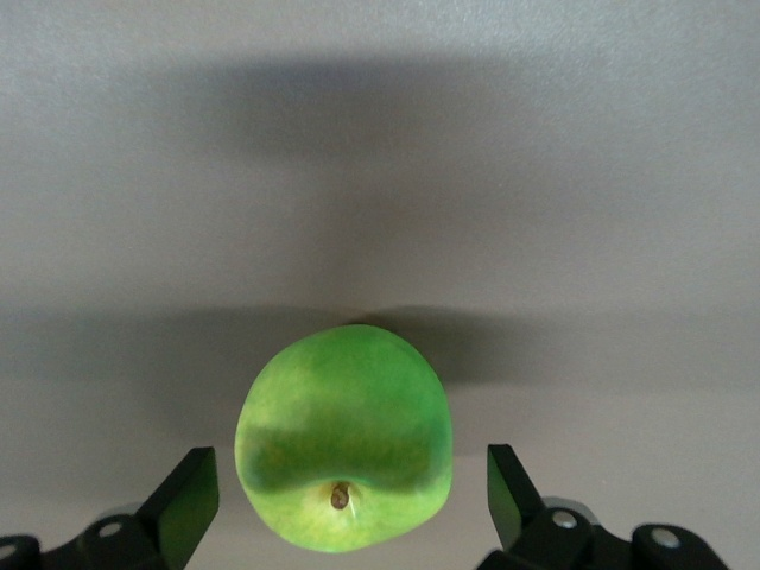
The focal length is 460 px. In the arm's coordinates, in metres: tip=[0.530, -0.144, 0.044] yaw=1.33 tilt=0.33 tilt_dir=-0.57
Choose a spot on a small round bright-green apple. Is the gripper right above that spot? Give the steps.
Small round bright-green apple: pixel (344, 434)
Where the gripper would land: (352, 454)
Offset right in the image: about 0.000 m
Offset up in the image: about 0.018 m
Image right, in the arm's axes = (cos(yaw), sin(yaw)) = (cos(1.33), sin(1.33)) = (0.238, 0.971)
Image up, in the arm's axes = (-sin(yaw), cos(yaw)) = (-0.971, 0.238)
Move = offset right * image right + offset up * image up = 0.000 * (0.238, 0.971) + 0.018 * (-0.971, 0.238) = (-0.017, 0.004) m
Goal = tip + move = (0.530, -0.144) + (-0.017, 0.004) = (0.513, -0.140) m
Distance to move = sqrt((-0.017)^2 + 0.004^2) = 0.017 m
Lined up (within 0.02 m)? 0.017 < 0.02, so yes
